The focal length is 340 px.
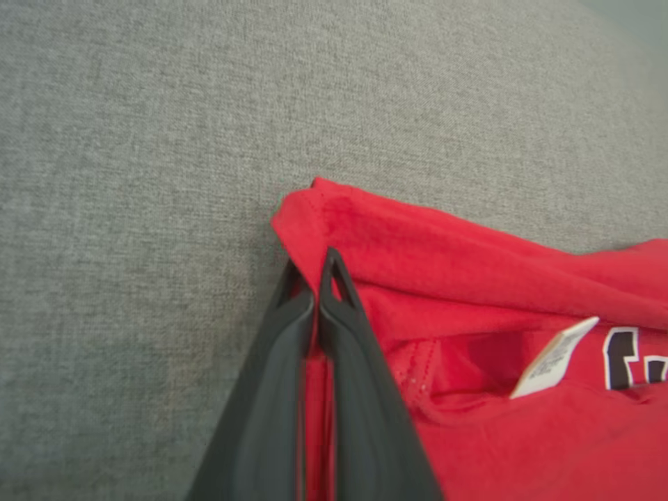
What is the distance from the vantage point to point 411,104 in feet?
0.506

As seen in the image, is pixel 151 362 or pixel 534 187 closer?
pixel 151 362

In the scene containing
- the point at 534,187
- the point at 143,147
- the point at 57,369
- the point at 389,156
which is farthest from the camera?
the point at 534,187

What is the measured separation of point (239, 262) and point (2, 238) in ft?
0.205

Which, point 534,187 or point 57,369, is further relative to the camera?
point 534,187

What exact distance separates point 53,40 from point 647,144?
34.0 centimetres

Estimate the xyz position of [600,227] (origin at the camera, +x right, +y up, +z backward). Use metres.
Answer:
(0.142, 0.012, -0.191)

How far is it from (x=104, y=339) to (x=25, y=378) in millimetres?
19

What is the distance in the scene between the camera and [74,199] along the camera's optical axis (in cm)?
8.9

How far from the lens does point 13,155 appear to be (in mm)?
85

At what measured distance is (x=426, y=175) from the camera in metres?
0.147

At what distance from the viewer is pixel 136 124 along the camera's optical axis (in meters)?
0.101

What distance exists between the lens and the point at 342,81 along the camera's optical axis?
14.1cm

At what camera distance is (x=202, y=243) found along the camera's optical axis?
10.1cm

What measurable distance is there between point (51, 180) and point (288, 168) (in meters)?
0.071

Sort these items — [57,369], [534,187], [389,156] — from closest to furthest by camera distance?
[57,369], [389,156], [534,187]

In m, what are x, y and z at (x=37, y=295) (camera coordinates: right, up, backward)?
(-0.076, -0.012, -0.081)

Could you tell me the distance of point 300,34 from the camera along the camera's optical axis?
13.9 centimetres

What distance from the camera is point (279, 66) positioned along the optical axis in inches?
5.12

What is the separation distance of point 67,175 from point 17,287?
3.3cm

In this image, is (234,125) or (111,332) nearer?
(111,332)

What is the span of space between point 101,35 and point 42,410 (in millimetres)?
114

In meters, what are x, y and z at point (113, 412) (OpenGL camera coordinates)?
(-0.056, -0.042, -0.083)
